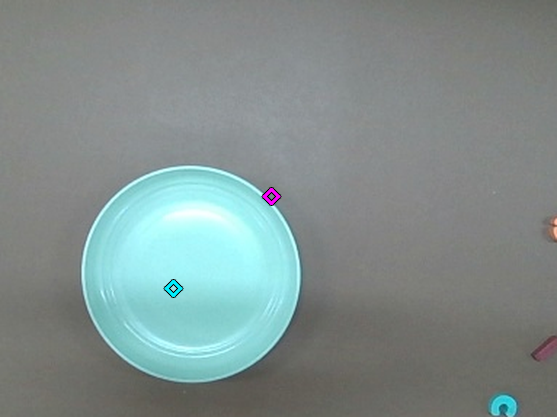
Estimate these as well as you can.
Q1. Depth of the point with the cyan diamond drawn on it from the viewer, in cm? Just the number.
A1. 51.6

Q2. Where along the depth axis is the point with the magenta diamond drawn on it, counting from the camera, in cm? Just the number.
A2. 52.9

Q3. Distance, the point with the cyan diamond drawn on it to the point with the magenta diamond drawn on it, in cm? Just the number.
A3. 12.5

